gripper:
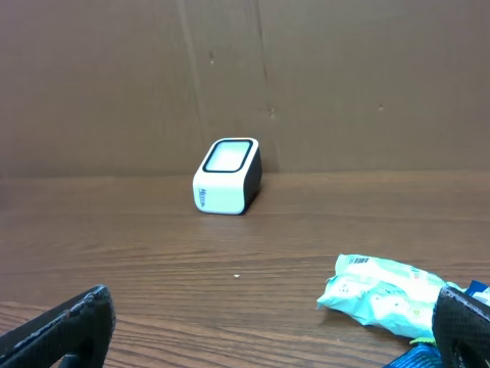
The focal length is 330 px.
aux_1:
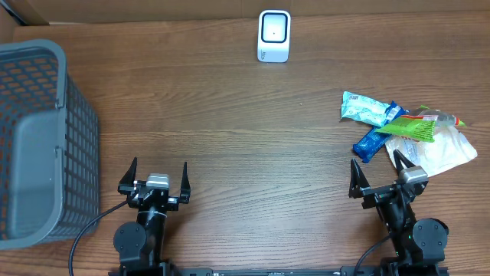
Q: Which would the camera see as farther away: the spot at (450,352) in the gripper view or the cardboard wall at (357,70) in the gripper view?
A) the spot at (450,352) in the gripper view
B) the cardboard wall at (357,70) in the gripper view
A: B
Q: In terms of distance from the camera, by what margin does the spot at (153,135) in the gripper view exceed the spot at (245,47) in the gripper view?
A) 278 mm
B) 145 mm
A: B
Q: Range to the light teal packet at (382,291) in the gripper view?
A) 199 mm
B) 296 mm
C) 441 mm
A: B
